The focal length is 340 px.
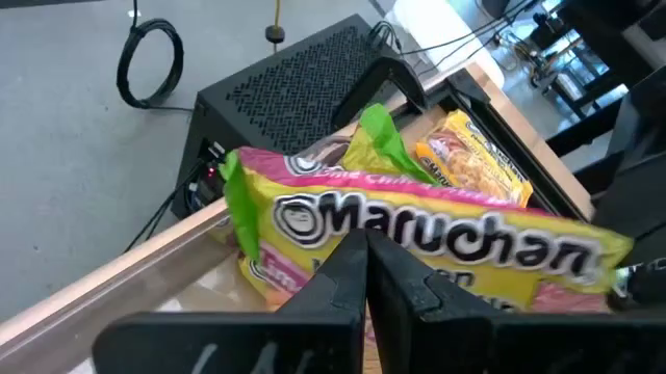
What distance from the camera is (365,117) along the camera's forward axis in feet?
0.513

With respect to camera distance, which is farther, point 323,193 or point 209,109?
point 209,109

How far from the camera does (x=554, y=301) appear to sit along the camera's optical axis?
0.104 meters

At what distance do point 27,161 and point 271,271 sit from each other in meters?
1.116

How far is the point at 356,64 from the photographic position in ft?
2.782

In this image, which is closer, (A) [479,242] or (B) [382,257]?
(B) [382,257]

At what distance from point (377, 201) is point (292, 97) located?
2.052 ft

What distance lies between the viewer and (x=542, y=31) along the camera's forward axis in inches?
127.95

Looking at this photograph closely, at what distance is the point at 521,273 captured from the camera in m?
0.103

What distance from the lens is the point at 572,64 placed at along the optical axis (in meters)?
3.146

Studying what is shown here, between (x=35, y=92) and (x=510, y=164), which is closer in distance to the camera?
(x=510, y=164)

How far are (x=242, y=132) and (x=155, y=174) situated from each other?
0.601 meters

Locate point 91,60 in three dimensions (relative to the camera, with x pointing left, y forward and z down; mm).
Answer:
(827, 1125, -438)

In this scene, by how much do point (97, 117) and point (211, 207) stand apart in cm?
109.5

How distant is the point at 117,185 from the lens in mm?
979

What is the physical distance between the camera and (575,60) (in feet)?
10.297

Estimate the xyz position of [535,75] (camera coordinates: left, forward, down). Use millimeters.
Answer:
(-1924, 3218, -1110)
